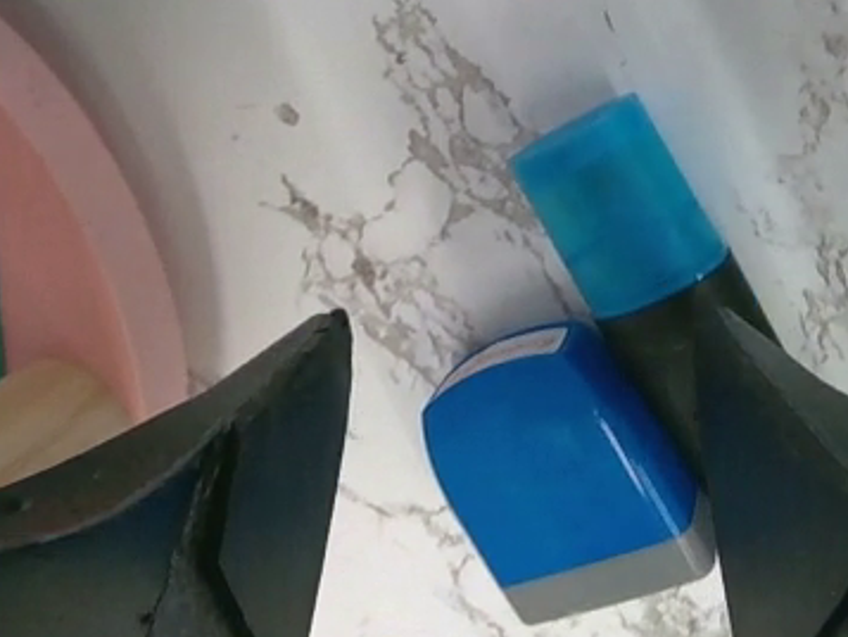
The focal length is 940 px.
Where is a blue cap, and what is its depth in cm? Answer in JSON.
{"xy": [618, 210], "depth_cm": 15.6}
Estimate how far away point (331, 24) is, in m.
0.174
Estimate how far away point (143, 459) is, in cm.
8.7
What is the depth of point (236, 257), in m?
0.198
